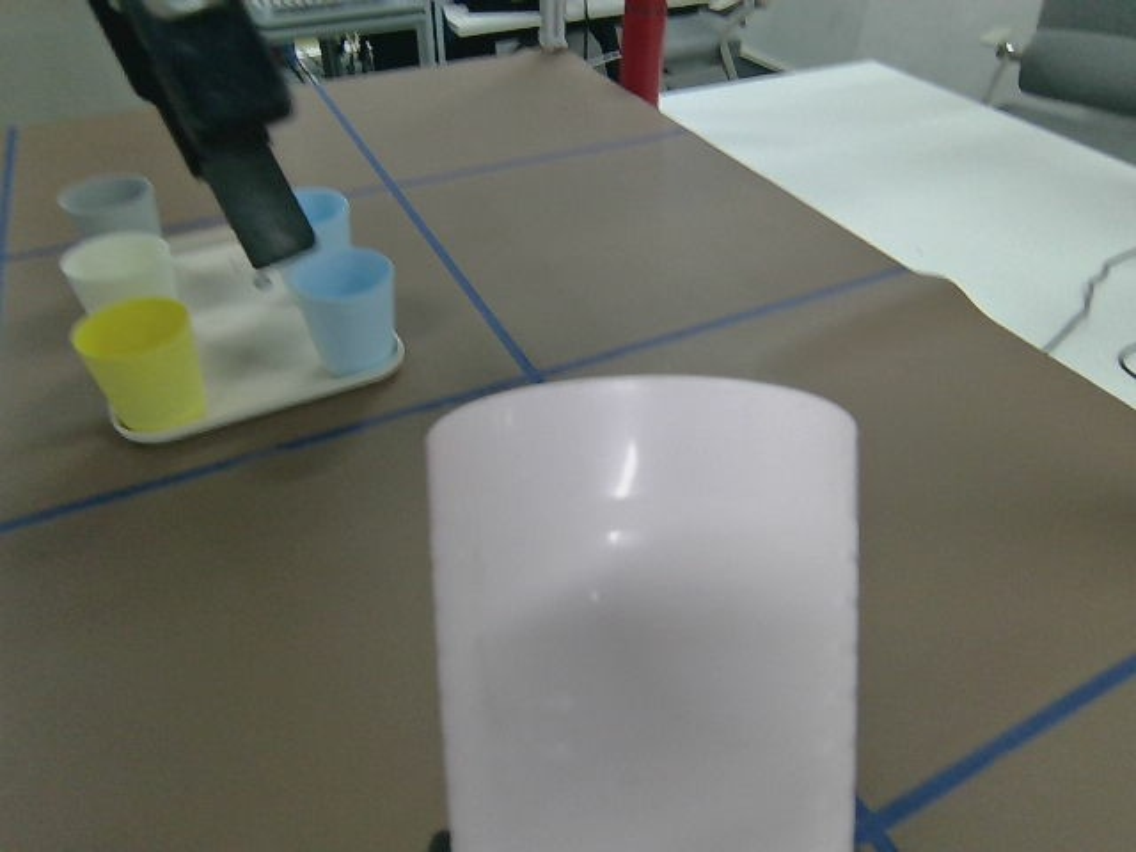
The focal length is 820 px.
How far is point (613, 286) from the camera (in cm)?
77.1
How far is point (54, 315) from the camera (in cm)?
73.4
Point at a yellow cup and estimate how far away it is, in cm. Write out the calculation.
Pixel: (135, 347)
Edge pixels: (124, 303), (152, 429)
Span in pixels = √((152 − 124)² + (429 − 303)²) = 129 px
True span ≈ 9.4 cm
Distance from the camera = focal length × true span ÷ span in pixels = 820 × 9.4 ÷ 129 = 59.8 cm
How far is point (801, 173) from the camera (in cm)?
121.1
